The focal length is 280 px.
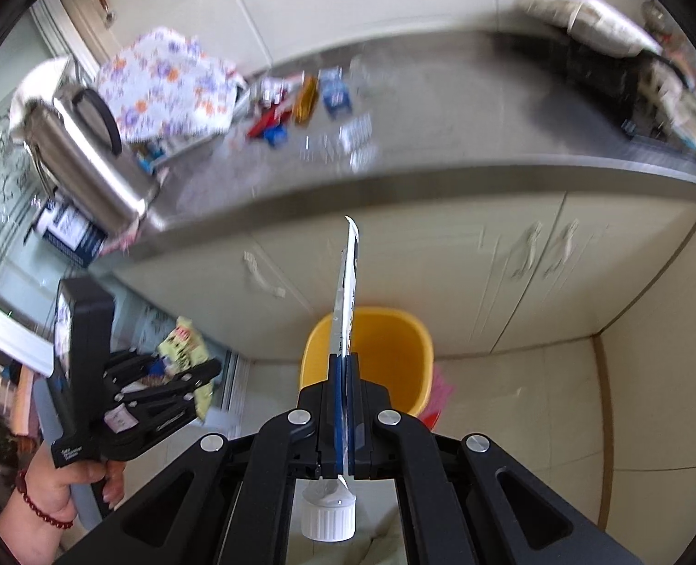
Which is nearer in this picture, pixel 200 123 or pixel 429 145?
pixel 429 145

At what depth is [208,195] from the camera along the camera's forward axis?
13.28 inches

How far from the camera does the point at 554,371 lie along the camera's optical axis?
72.6 cm

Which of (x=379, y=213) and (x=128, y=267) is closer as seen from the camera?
(x=379, y=213)

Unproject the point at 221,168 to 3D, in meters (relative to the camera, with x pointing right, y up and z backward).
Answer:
(-0.191, 0.174, -0.373)

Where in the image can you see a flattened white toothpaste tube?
(348, 281)

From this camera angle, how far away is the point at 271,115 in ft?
1.29

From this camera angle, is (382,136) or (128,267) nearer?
(382,136)

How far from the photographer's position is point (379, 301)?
1.727ft

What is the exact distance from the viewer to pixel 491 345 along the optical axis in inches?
28.93

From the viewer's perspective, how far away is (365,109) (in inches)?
13.49

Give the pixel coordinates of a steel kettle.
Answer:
(90, 157)

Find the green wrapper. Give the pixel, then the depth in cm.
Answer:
[184, 350], 22.3 cm

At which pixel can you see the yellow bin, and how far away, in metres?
[384,350], 0.628 metres

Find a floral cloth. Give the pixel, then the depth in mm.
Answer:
[173, 88], 424 mm

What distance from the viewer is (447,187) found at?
263 mm

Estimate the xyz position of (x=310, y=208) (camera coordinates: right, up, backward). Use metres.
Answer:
(-0.041, 0.082, -0.303)

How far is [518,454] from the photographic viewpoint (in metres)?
0.64

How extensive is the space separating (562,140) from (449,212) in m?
0.17

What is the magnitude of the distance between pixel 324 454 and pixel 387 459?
0.02 meters

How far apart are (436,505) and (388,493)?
88.6 centimetres

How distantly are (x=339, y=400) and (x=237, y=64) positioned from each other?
2.664 feet
